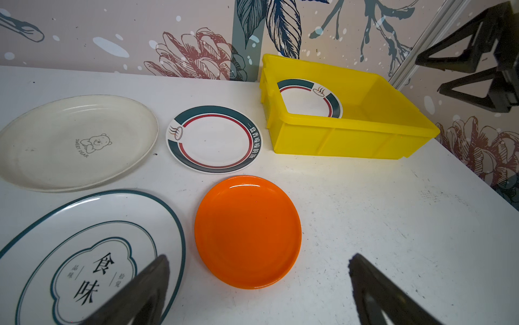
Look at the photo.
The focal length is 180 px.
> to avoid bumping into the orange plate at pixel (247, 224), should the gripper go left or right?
right
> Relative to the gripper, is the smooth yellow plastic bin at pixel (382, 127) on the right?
yep
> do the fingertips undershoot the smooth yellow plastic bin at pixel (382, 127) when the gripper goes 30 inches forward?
nope
